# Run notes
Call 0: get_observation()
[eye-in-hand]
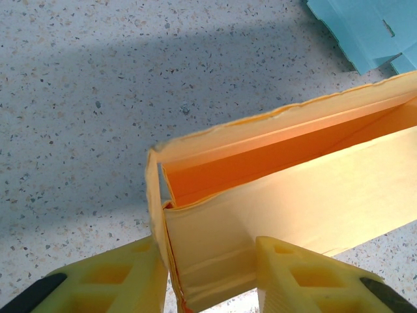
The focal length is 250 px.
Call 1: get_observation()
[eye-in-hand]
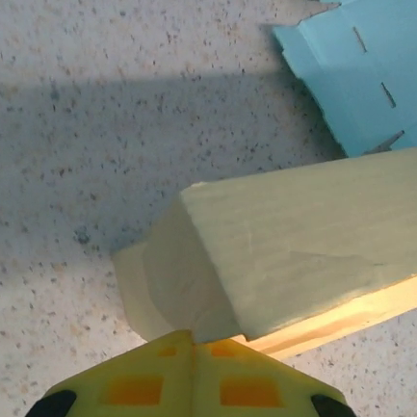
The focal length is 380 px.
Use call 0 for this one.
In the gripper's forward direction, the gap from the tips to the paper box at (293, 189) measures 1.5 centimeters.
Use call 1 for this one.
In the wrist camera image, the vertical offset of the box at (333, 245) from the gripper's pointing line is 2.4 centimeters up.
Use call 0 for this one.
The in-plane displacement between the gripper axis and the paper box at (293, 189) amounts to 3.1 centimeters right and 1.7 centimeters up.
